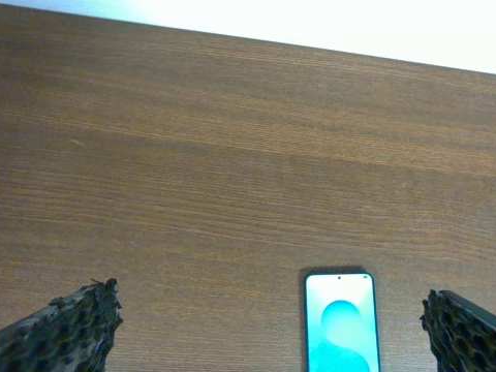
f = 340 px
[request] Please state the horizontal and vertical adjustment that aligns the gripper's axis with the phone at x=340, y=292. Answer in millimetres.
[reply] Right 66 millimetres; down 184 millimetres
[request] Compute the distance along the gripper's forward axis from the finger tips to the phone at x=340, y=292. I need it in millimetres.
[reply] Roughly 198 millimetres
